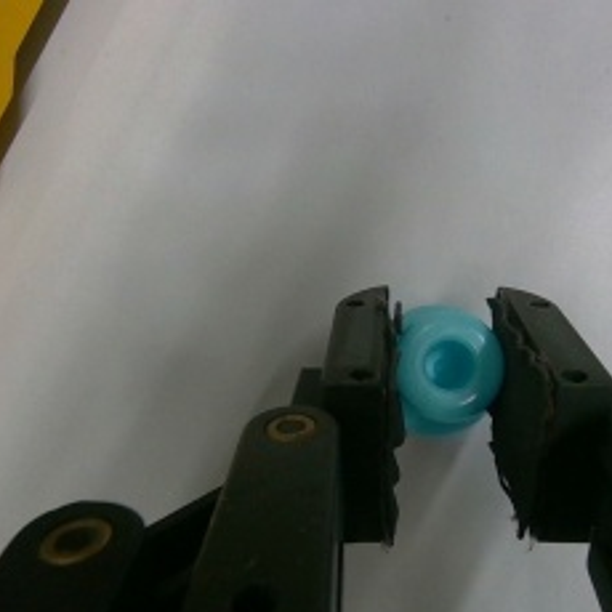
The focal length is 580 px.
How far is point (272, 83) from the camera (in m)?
0.14
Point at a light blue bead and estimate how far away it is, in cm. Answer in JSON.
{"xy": [448, 368], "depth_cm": 9.8}
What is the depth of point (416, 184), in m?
0.13
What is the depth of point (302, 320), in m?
0.13
